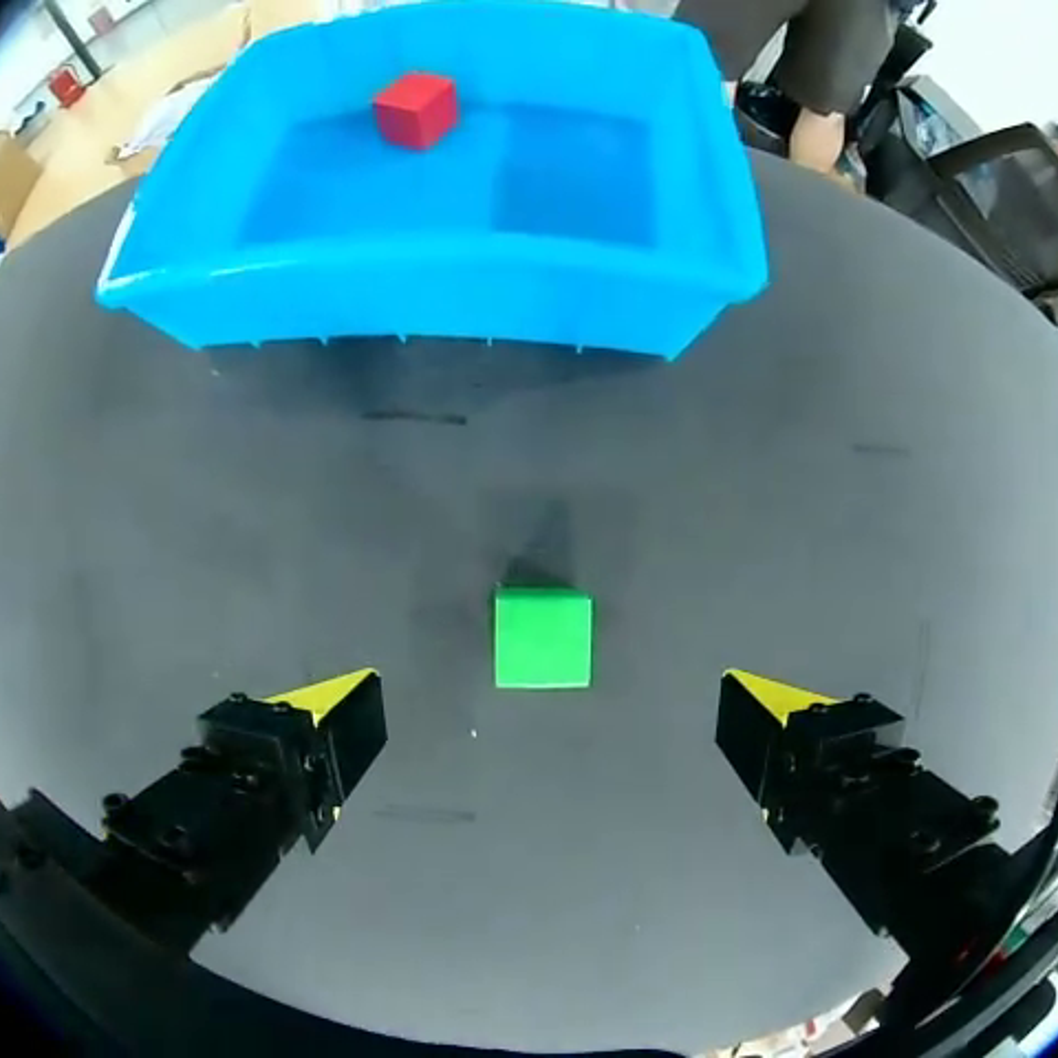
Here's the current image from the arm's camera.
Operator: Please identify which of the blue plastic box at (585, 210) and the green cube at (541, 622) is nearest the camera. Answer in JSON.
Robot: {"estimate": "green cube"}
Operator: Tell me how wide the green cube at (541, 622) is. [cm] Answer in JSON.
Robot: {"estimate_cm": 2.9}
